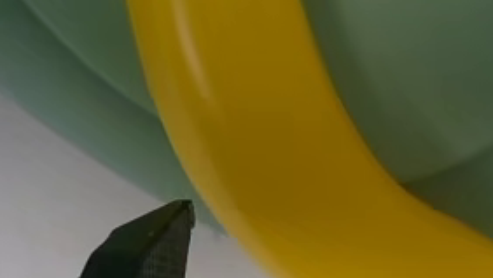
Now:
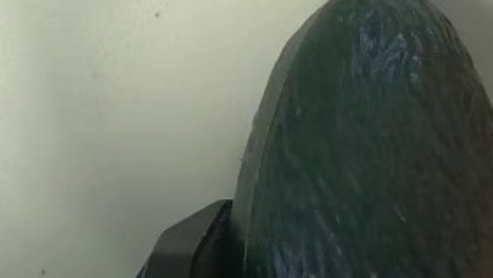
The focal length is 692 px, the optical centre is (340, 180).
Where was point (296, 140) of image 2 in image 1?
out of view
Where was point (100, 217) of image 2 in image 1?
out of view
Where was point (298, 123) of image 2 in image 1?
out of view
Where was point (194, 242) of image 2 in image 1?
on the gripper
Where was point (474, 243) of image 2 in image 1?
out of view
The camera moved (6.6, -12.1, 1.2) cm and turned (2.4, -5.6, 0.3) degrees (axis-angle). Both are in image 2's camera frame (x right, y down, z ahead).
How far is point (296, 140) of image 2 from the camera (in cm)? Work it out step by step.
Match in image 1: out of view, so can't triangulate
Depth by eye ~ 9.7 cm
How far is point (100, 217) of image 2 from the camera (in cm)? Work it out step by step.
Match in image 1: out of view, so can't triangulate
Depth by eye ~ 13.3 cm
